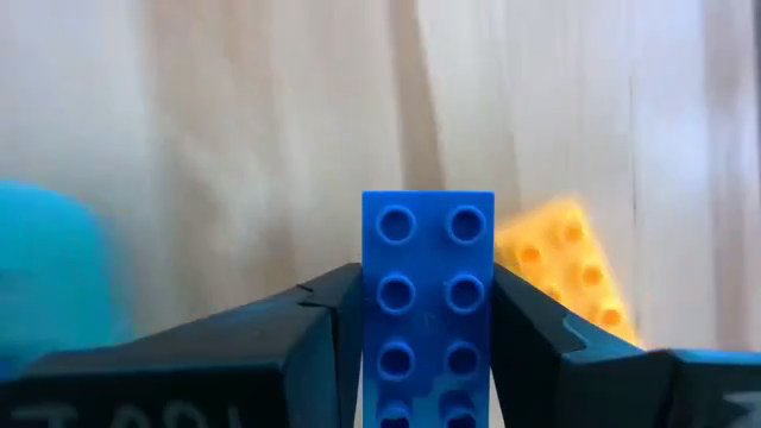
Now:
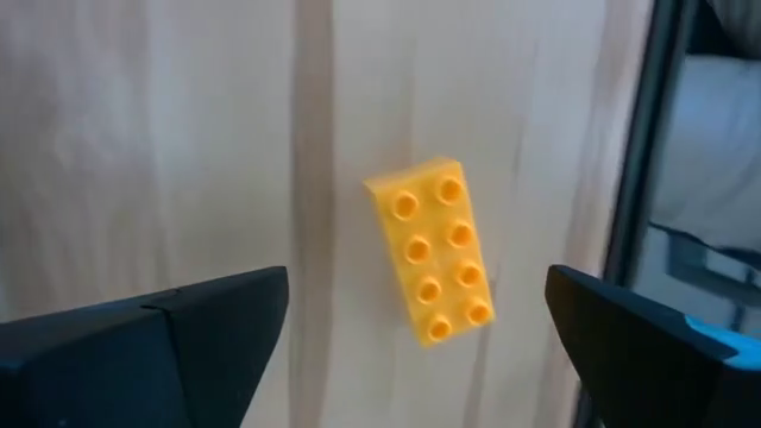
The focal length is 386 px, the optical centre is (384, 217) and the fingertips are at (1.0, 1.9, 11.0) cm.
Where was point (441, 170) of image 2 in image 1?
[562, 209]
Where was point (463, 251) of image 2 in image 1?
[598, 291]
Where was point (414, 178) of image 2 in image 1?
[535, 221]
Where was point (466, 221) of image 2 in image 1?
[594, 258]
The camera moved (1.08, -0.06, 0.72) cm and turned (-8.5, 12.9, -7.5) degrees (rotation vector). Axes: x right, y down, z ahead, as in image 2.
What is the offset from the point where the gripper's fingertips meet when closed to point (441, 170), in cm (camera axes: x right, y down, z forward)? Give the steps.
In image 1: (562, 209)
Lens distortion: small
Corrected for the turn = (562, 209) rotated by (8.5, -12.9, 7.5) degrees = (469, 170)
Parallax in x = 469 - 441 = 28 px
Pixels from centre = 469 - 384 = 85 px
Depth = (focal length * move right - pixels from centre * move ahead) / parallax = (386 * 1.08 - 85 * 0.72) / 28 = (416.88 - 61.2) / 28 = 355.68 / 28 = 12.7 cm
Right of the camera = (x - centre x) * depth / focal length = (441 - 384) * 12.7 / 386 = 1.9 cm
Down from the camera = (y - centre y) * depth / focal length = (170 - 217) * 12.7 / 386 = -1.5 cm
From the fingertips = (right, down, depth) - fingertips = (1.9, -1.5, 12.7) - (1.0, 1.9, 11.0) = (0.9, -3.4, 1.7) cm
Would closing now pinch that exact spot? no
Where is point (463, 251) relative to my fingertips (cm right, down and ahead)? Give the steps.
In image 1: (598, 291)
Lens distortion: small, but there's too little parallax to triangulate reliably
Depth ~ 13.4 cm
Right of the camera = (x - centre x) * depth / focal length = (463 - 384) * 13.4 / 386 = 2.7 cm
Down from the camera = (y - centre y) * depth / focal length = (251 - 217) * 13.4 / 386 = 1.2 cm
From the fingertips = (right, down, depth) - fingertips = (2.7, 1.2, 13.4) - (1.0, 1.9, 11.0) = (1.7, -0.7, 2.4) cm
Would closing now pinch that exact spot? no
